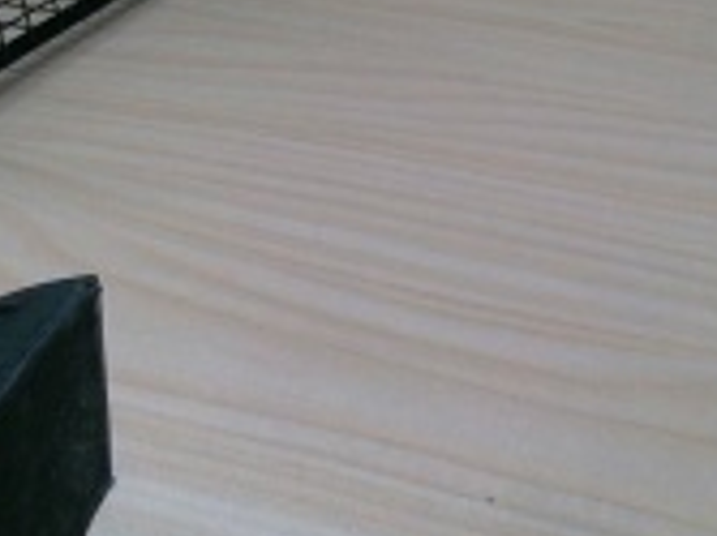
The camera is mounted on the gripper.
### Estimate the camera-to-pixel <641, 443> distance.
The distance from the camera to pixel <641, 443> is 16.9 centimetres.

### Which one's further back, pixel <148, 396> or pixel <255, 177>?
As for pixel <148, 396> and pixel <255, 177>, the farther away is pixel <255, 177>.

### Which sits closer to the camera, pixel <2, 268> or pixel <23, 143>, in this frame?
Weighing pixel <2, 268> against pixel <23, 143> for camera distance, the nearer is pixel <2, 268>.

